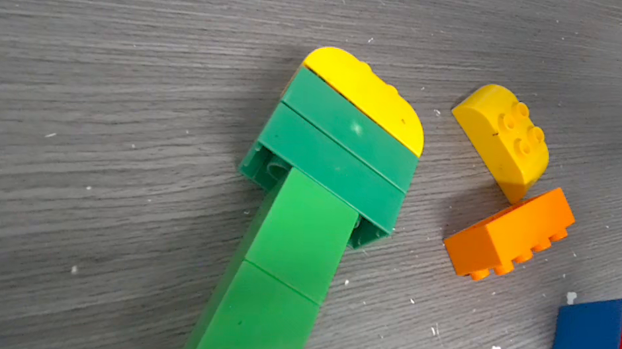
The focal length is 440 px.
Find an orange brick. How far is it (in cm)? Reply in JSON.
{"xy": [499, 242], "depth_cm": 20.3}
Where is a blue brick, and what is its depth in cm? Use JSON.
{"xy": [587, 333], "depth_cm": 23.0}
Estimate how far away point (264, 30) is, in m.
0.213
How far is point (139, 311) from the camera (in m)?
0.157
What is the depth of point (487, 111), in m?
0.243
